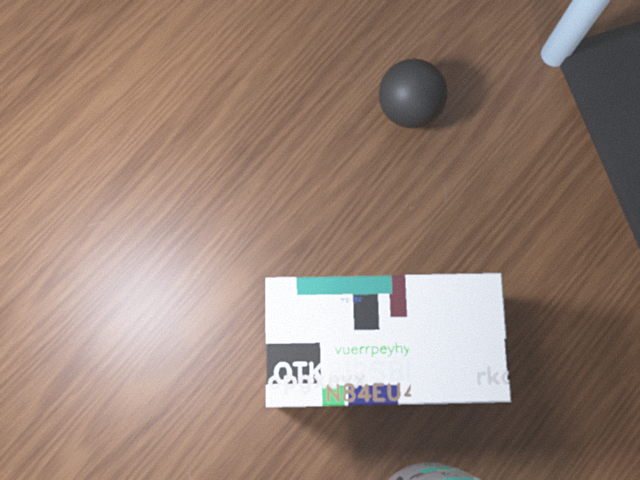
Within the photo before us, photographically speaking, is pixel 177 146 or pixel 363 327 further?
pixel 177 146

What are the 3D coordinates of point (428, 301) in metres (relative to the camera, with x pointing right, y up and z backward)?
(0.056, -0.032, -0.377)

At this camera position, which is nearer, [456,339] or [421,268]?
[456,339]

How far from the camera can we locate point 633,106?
466 mm

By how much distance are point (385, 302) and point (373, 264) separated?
0.264 feet

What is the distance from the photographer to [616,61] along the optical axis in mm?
473

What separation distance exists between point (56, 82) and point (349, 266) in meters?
0.23

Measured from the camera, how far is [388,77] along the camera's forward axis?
44.6 centimetres

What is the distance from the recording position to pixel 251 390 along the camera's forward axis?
438 mm

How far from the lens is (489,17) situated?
1.618 ft

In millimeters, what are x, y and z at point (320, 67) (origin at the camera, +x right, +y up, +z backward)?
(0, 114, -485)

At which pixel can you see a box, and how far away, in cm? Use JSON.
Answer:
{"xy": [386, 340], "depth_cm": 37.3}

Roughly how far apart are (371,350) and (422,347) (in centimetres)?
2.6

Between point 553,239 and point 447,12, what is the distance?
16.8 cm

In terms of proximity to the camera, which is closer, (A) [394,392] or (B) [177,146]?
(A) [394,392]

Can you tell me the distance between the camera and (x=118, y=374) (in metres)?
0.44

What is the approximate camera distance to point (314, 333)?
37.3cm

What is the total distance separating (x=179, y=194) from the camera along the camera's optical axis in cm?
46.5
